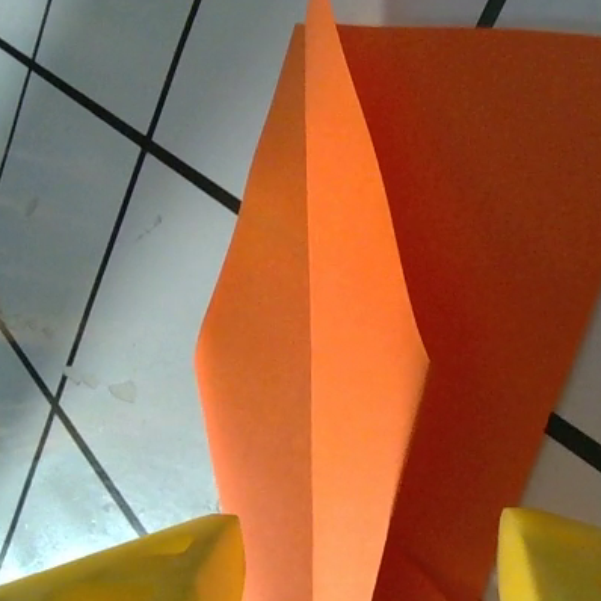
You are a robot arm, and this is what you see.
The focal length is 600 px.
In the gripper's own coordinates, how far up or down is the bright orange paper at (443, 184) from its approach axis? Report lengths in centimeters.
4.4 centimeters up
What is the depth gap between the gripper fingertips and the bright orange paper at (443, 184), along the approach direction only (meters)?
0.052 meters
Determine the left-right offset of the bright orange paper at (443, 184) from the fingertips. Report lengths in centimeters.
1.6 centimeters right
